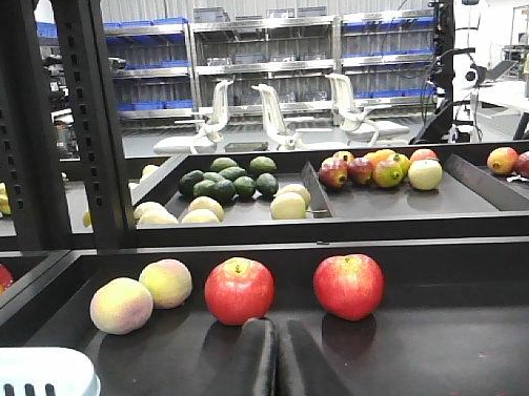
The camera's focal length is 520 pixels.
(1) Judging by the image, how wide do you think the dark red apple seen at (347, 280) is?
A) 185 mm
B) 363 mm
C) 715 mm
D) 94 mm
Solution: D
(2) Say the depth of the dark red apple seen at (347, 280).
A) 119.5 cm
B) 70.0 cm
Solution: B
